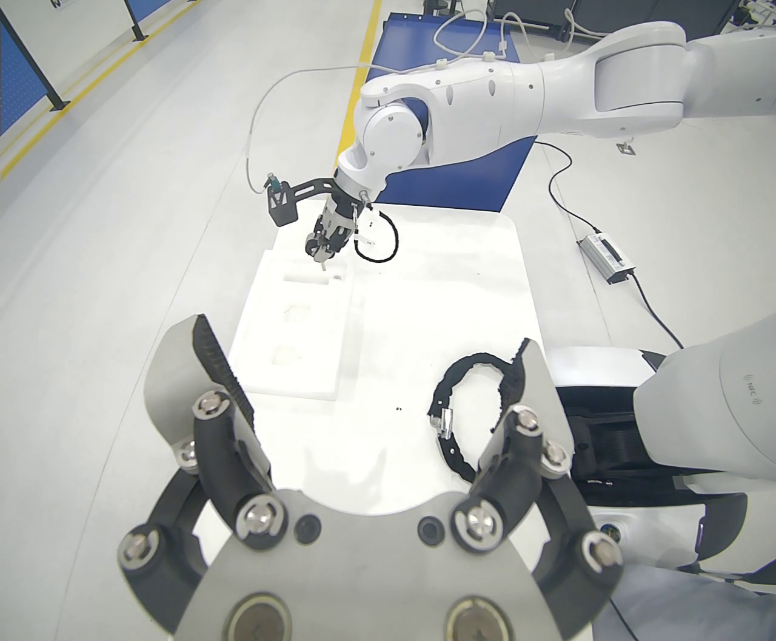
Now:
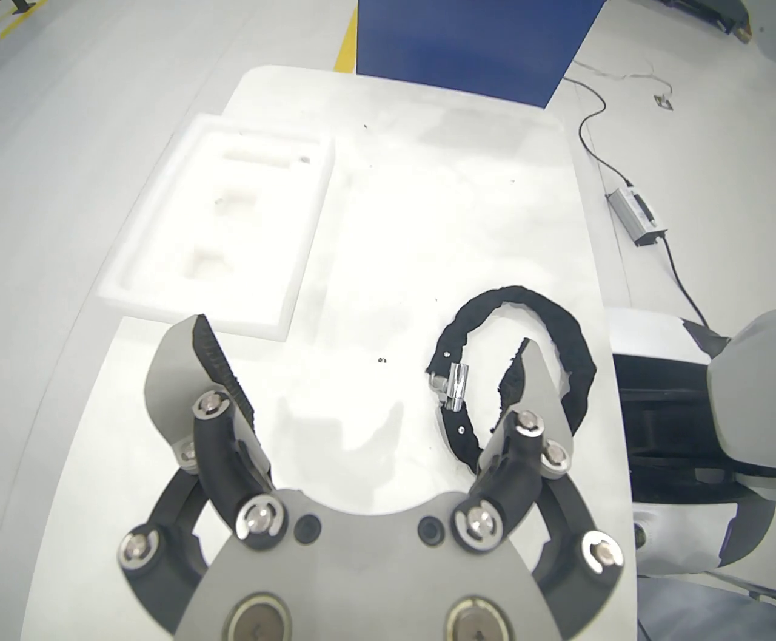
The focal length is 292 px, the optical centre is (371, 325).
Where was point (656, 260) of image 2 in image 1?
[628, 294]
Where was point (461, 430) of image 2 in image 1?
[451, 451]
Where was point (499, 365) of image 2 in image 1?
[475, 407]
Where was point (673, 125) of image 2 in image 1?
[636, 169]
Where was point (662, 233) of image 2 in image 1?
[630, 270]
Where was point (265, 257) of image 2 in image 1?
[320, 348]
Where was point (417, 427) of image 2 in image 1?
[424, 451]
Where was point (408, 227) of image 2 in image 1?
[408, 316]
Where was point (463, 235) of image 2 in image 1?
[446, 317]
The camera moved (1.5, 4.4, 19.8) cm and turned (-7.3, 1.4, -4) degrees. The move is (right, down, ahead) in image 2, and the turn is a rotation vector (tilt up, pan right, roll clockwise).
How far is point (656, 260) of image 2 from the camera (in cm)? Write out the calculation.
In image 1: (628, 294)
Lens distortion: too large to triangulate
Estimated depth ~ 121.4 cm
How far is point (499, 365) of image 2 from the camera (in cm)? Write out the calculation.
In image 1: (475, 407)
Lens distortion: small
With the camera's turn undone = (475, 407) rotated by (7.3, -1.4, 4) degrees = (460, 374)
Shift in x = 460 - 499 = -39 px
Pixels from centre = 460 - 371 = 89 px
Depth = (focal length * move right - pixels from centre * move ahead) / shift = (292 * 1.5 - 89 * 19.8) / (-39) = (438 - 1762.2) / (-39) = -1324.2 / (-39) = 34.0 cm
